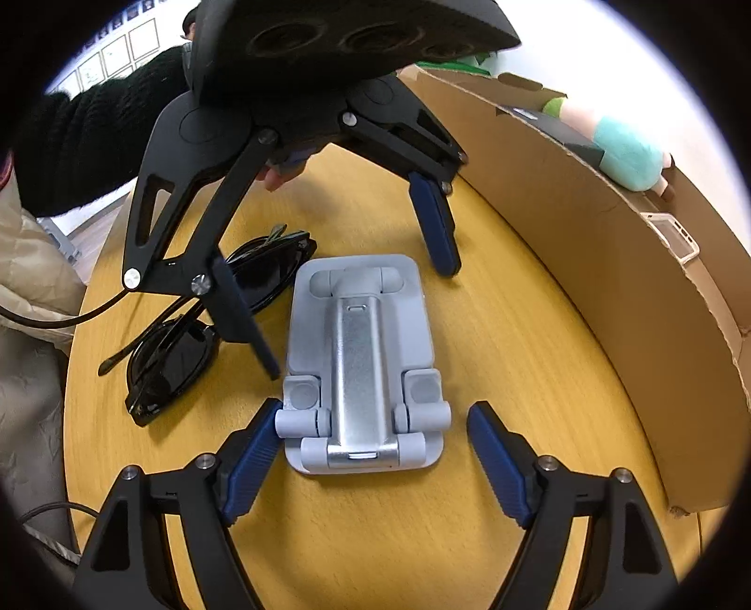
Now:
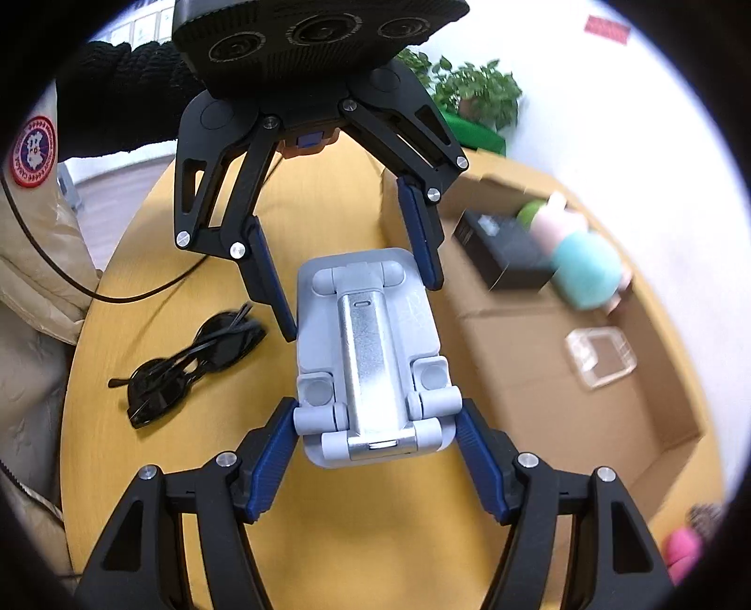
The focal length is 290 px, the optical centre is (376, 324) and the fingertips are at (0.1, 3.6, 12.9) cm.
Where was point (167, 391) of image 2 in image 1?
[156, 384]
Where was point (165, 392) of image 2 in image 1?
[155, 386]
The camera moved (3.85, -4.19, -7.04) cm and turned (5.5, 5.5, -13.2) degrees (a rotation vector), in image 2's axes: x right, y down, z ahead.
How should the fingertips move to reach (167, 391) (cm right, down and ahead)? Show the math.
Same point in image 1: (156, 384)
Lens distortion: too large to triangulate
Depth by eye ≈ 17.3 cm
Right of the camera ≈ -15.8 cm
Down from the camera ≈ 5.0 cm
Offset = (right, down, depth) - fingertips = (-15.8, 5.0, 17.3) - (0.1, 3.6, 12.9) = (-15.9, 1.4, 4.4) cm
If I closed now, would that point be between the fingertips? no
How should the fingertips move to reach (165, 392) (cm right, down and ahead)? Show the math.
Same point in image 1: (155, 386)
Lens distortion: too large to triangulate
Depth by eye ≈ 17.2 cm
Right of the camera ≈ -15.9 cm
Down from the camera ≈ 5.1 cm
Offset = (right, down, depth) - fingertips = (-15.9, 5.1, 17.2) - (0.1, 3.6, 12.9) = (-16.0, 1.5, 4.3) cm
If I closed now, would that point be between the fingertips? no
